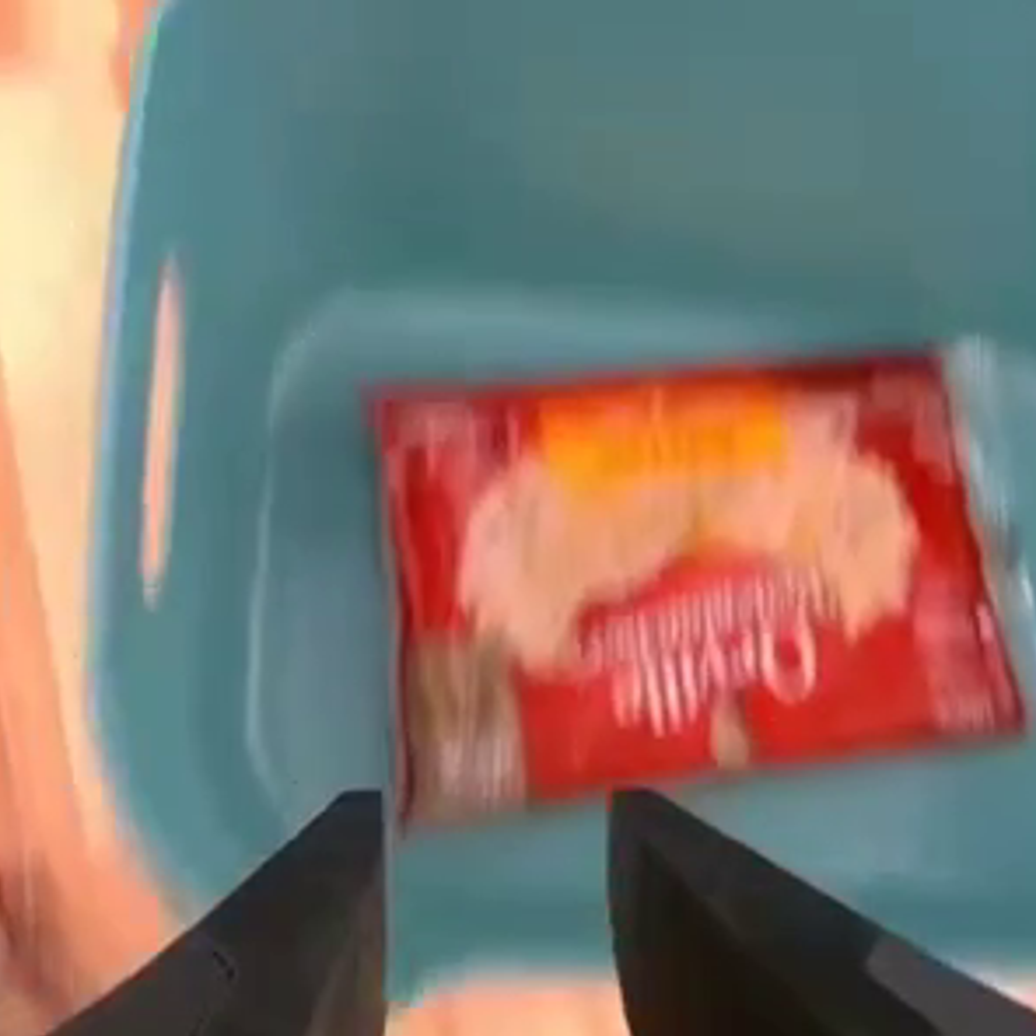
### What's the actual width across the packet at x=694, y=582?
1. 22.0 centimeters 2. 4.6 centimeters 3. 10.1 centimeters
3.

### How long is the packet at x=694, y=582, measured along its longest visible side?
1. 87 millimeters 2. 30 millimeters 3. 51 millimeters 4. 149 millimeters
4.

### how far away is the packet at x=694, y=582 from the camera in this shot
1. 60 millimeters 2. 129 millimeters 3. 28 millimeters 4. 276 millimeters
4.

